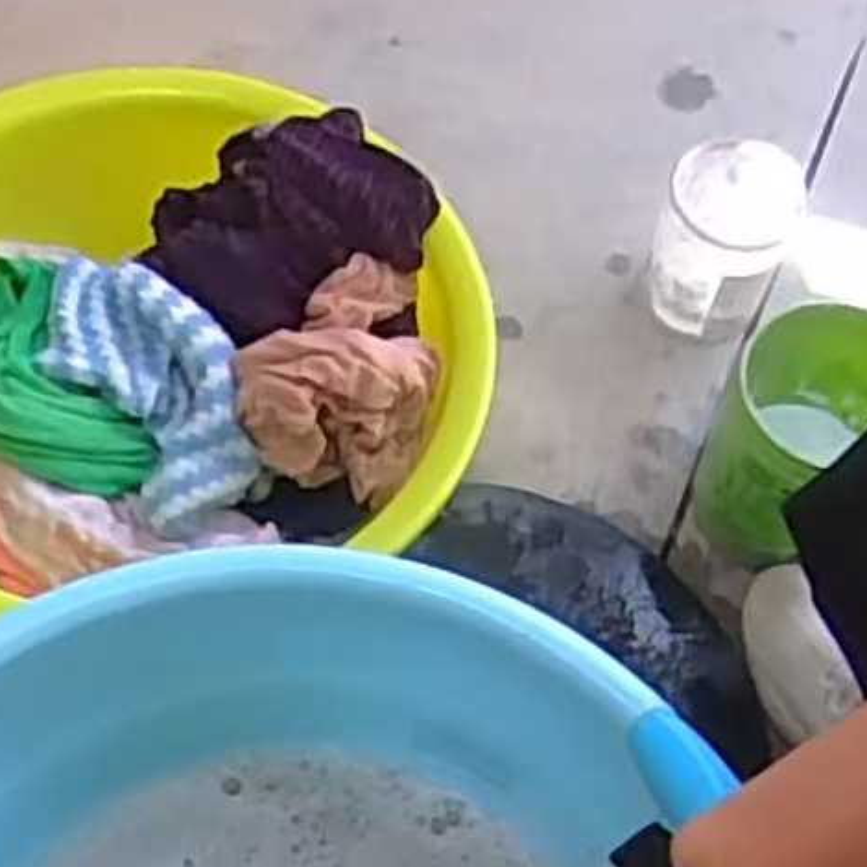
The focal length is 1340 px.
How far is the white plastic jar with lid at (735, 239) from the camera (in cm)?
86.1
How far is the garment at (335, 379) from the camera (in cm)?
72.2
